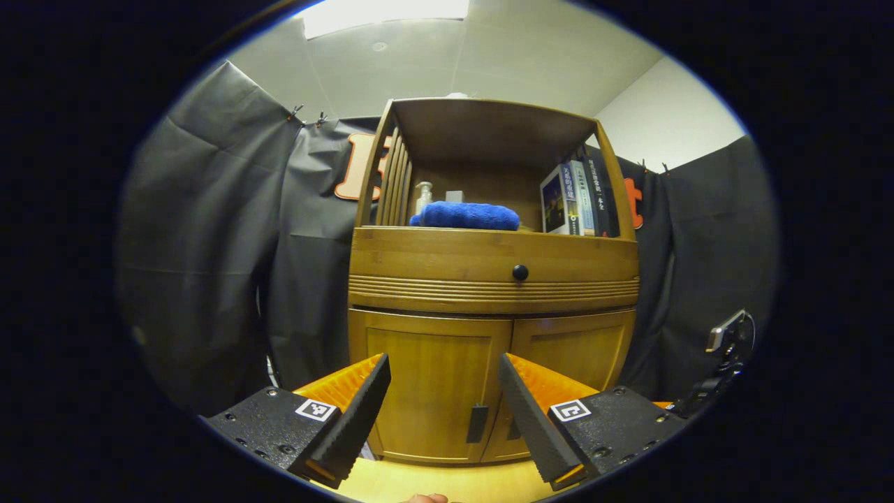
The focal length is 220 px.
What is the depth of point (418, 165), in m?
0.736
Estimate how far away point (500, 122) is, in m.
0.484
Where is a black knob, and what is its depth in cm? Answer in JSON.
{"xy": [519, 271], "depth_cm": 31.1}
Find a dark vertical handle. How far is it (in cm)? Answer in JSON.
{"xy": [479, 411], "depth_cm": 30.4}
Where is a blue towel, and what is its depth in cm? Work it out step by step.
Pixel: (464, 215)
Endpoints: (421, 213), (518, 217)
Apparent size = sqrt((518 - 421)^2 + (217 - 213)^2) = 97 px
Physical size ≈ 16.8 cm
Depth = focal length * physical size / apparent size = 220 * 16.8 / 97 = 38.1 cm
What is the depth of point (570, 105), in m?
1.206
